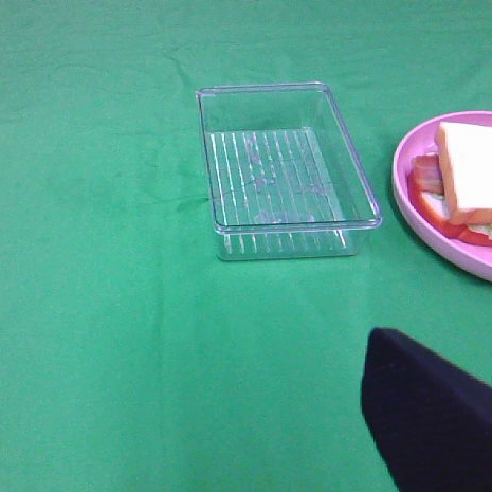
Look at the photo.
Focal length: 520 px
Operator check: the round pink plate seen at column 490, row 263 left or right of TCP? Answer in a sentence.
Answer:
Compared with the jaws, the round pink plate is off to the right.
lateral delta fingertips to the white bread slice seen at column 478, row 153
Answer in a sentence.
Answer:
With respect to the gripper tips, the lateral displacement of the white bread slice seen at column 478, row 153 is 26.7 centimeters right.
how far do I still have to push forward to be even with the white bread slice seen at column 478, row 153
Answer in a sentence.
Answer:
In the gripper's forward direction, the gap from the tips to the white bread slice seen at column 478, row 153 measures 34.6 centimeters.
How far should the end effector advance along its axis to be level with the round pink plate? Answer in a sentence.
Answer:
Depth-wise, along the approach, the round pink plate lies in front of the fingers by 26.8 centimeters.
